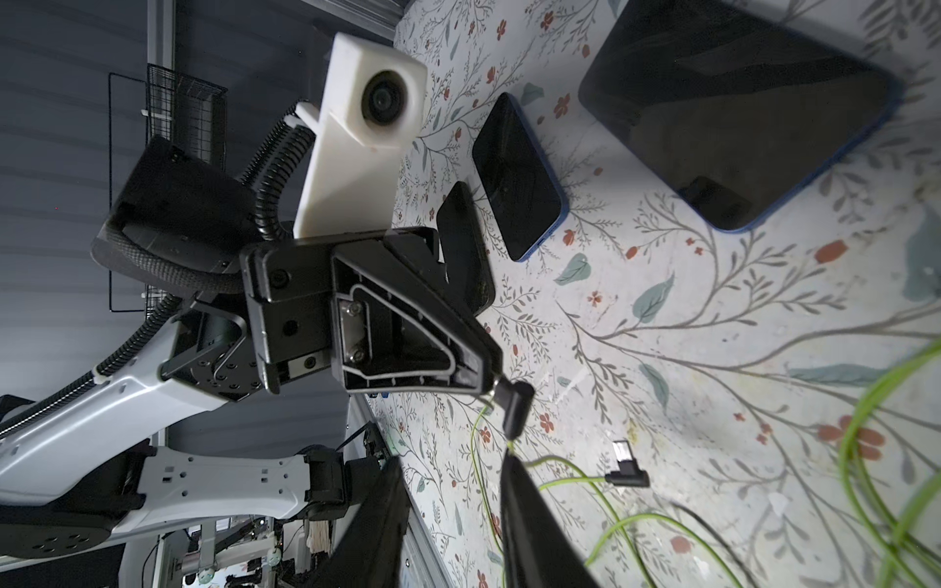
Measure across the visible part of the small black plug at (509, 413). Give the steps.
Actual span ≈ 1.6 cm
Edges: (504, 433), (518, 380)
Span in the image = √((518 − 504)² + (433 − 380)²) = 55 px
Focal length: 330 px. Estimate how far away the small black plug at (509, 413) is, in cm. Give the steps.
Depth = focal length × actual span ÷ span in the image = 330 × 1.6 ÷ 55 = 9.6 cm
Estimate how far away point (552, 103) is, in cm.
27.3
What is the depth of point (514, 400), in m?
0.100
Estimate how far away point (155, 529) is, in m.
0.363
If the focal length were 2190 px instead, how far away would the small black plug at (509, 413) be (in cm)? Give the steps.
Depth = focal length × actual span ÷ span in the image = 2190 × 1.6 ÷ 55 = 63.7 cm
